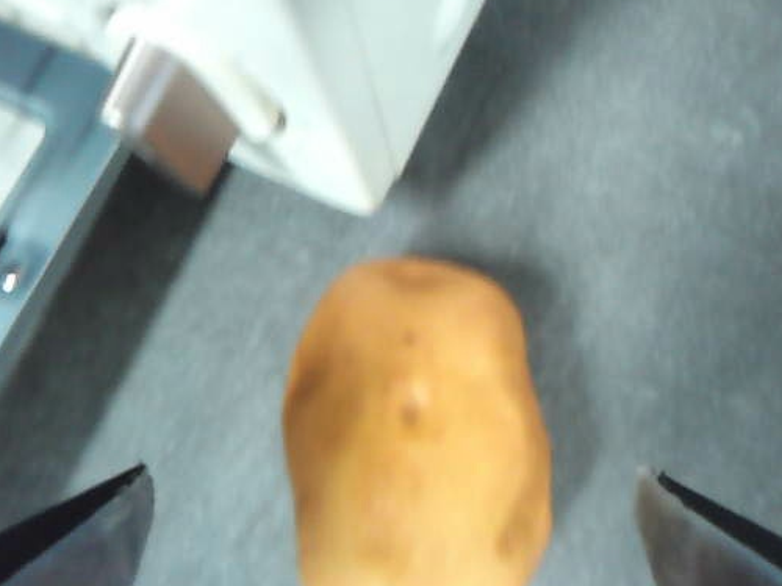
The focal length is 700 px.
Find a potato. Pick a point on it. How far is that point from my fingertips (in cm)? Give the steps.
Where the fingertips would meet: pixel (407, 483), depth ≈ 13.4 cm
Potato: pixel (418, 453), depth ≈ 14.5 cm
Forward = object depth - fingertip depth = 14.5 - 13.4 = 1.1 cm
Right of the fingertips ≈ 0.2 cm
Down from the fingertips ≈ -0.4 cm
Straight-line distance = √(forward² + right² + down²) = √(1.1² + 0.2² + (-0.4)²) = 1.2 cm
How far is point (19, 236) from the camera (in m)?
0.177
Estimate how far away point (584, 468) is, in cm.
19.7
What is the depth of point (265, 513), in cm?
20.3
